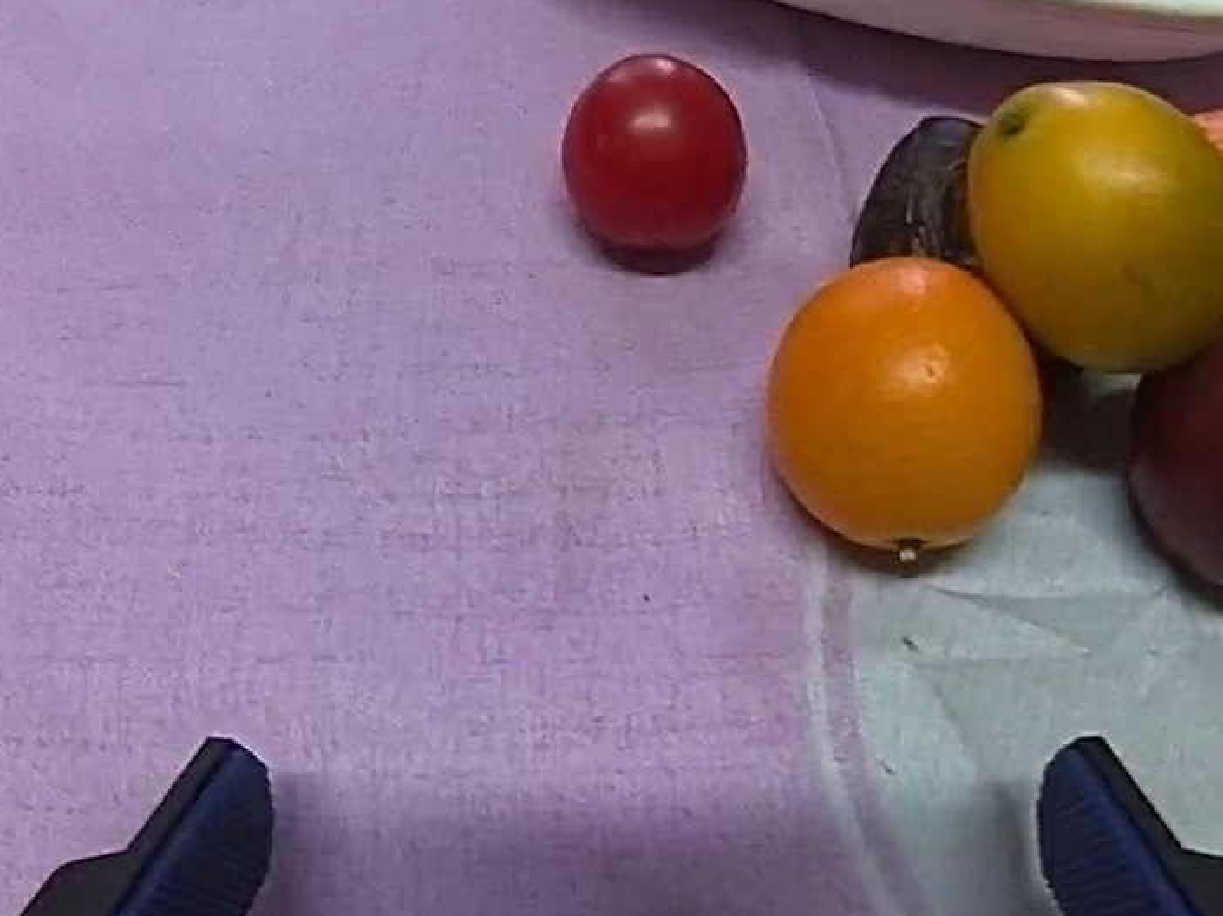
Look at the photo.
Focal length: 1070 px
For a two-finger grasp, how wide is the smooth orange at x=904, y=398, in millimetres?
approx. 35mm
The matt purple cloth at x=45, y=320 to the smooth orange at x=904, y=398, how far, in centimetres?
approx. 14cm
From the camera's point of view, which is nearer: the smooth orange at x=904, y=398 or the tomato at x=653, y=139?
the smooth orange
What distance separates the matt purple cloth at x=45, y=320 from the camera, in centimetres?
approx. 16cm
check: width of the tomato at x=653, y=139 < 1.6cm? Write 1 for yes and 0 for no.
0
